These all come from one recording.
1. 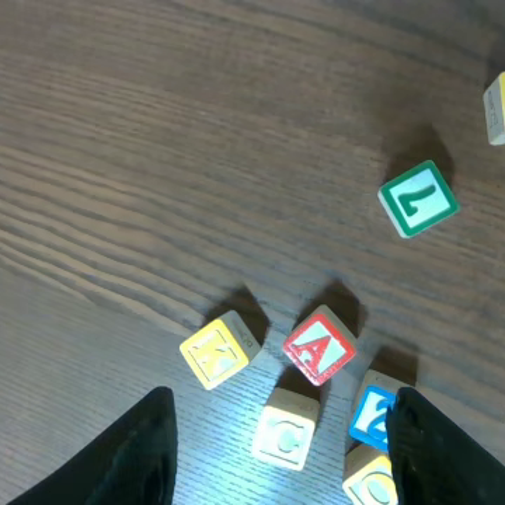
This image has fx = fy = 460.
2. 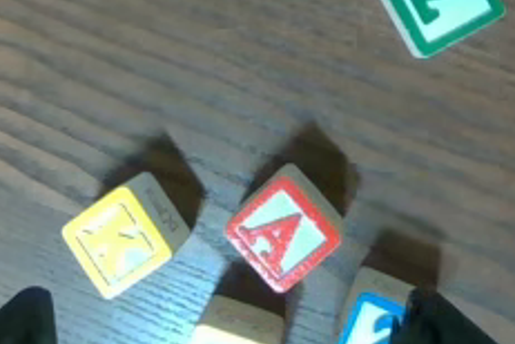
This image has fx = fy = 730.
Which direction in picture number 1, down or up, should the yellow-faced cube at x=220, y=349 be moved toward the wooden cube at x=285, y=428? down
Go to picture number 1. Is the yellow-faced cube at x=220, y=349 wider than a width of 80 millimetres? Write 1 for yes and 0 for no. 0
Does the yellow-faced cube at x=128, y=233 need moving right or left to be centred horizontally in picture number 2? right
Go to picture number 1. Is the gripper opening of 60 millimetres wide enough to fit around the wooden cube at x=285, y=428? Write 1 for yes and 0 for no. 1
